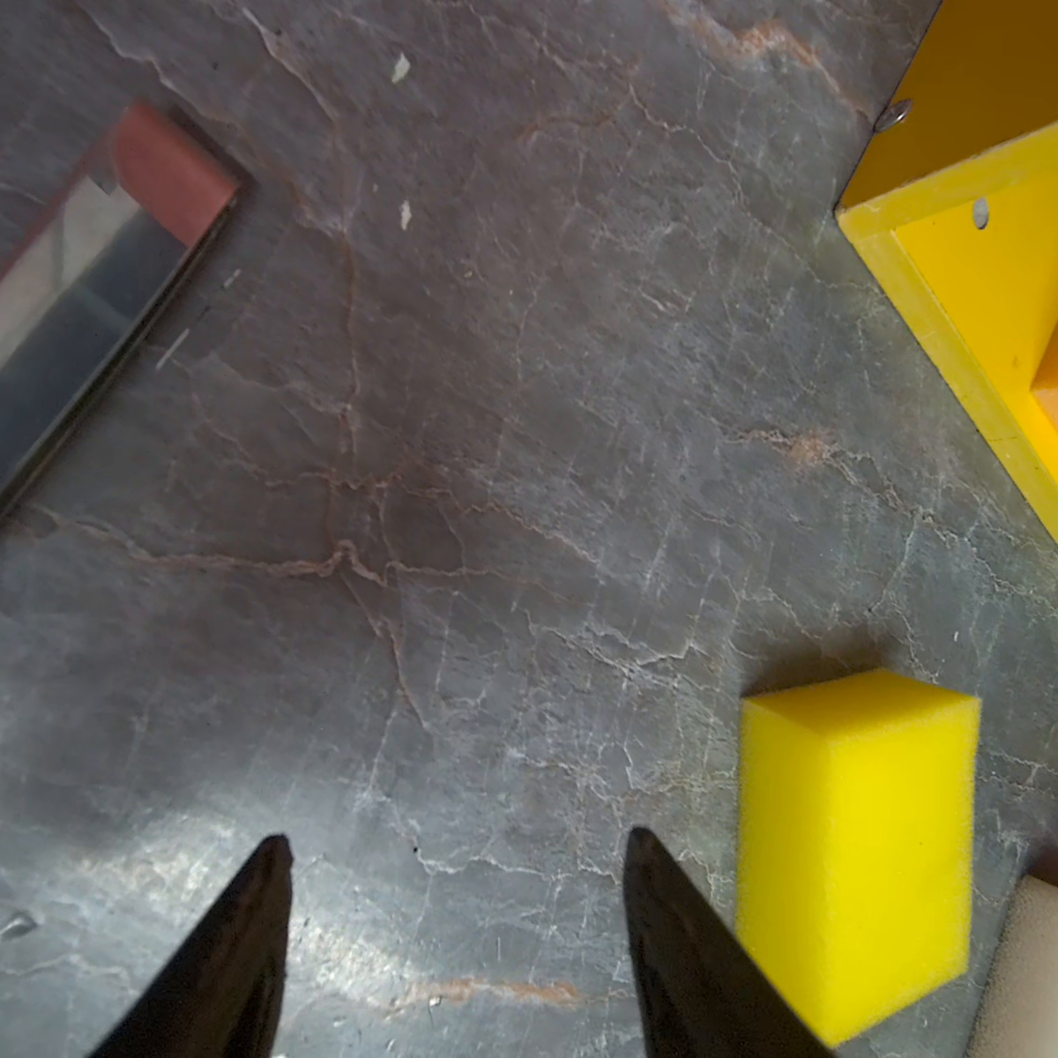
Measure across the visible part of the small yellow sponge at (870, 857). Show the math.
Actual span ≈ 7.4 cm
Opposite edges: (740, 854), (971, 861)
Apparent span = √((971 − 740)² + (861 − 854)²) = 231 px
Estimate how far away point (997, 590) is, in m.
0.239
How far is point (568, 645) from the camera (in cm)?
15.9
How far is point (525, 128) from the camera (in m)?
0.145
